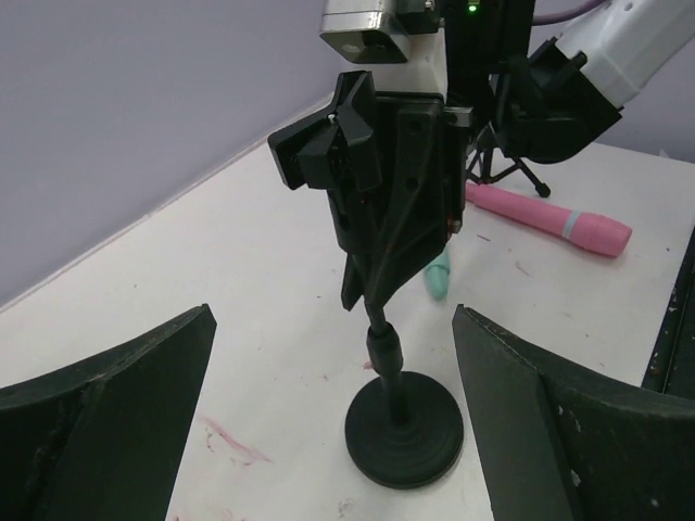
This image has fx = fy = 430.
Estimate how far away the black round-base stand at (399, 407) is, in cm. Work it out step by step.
True size: about 10.2 cm
Opposite edges: (356, 396), (461, 423)
Apparent size = sqrt((461 - 356)^2 + (423 - 396)^2) = 108 px
Distance from the camera = focal length * true size / apparent size = 430 * 10.2 / 108 = 40.6 cm
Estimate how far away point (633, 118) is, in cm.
69.7
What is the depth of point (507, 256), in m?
0.549
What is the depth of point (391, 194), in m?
0.249
